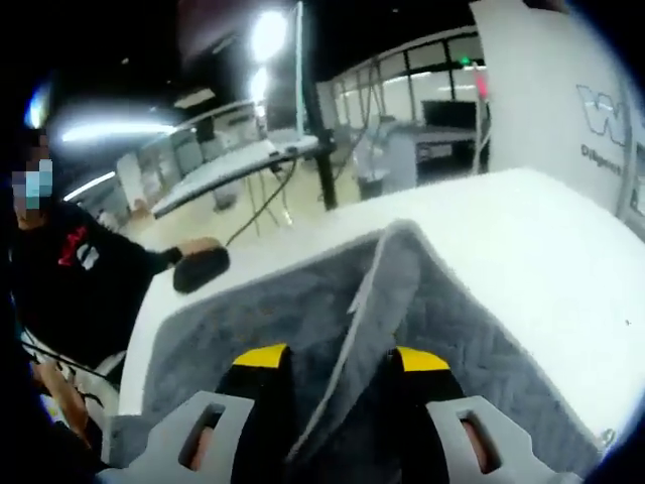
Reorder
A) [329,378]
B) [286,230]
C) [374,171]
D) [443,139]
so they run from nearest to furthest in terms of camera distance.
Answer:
[329,378] → [286,230] → [443,139] → [374,171]

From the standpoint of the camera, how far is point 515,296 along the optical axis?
155mm

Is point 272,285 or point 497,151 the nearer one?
point 272,285

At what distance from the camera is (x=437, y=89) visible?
2.431 meters

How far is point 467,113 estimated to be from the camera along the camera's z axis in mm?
1839

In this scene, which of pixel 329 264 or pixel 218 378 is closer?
pixel 218 378

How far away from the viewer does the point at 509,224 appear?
0.259m

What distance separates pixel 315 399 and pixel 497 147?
275.7 cm

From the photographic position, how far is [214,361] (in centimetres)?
15.0

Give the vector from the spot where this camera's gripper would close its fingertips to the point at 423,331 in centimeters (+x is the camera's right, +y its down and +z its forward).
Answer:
(5.7, 0.8, 2.1)

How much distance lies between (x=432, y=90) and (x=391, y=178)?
7.343 feet

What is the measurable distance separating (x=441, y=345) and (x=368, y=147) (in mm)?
2271

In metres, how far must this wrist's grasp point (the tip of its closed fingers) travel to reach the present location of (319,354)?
0.041

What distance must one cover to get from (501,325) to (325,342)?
0.153 meters

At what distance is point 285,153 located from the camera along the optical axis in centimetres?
26.1

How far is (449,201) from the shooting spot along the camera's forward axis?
34.7cm

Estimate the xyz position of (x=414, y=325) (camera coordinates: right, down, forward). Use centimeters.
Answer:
(6.2, 5.9, 15.6)

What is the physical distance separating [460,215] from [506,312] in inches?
7.73

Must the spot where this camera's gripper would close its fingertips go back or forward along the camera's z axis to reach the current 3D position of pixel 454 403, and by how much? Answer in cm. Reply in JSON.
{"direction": "back", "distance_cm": 7.9}

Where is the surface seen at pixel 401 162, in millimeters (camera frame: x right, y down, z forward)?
(617, -834, 1845)

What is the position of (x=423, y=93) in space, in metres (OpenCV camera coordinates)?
(1.486, -2.687, 2.690)

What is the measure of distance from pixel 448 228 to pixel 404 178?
6.014 ft

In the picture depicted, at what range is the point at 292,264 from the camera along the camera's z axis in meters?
0.257

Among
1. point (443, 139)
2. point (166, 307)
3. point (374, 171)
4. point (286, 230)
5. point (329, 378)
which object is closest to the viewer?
point (329, 378)

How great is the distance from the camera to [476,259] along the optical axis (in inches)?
8.35

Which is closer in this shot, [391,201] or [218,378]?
[218,378]

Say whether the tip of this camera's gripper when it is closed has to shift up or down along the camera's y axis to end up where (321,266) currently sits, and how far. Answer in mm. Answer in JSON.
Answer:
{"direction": "up", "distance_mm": 38}
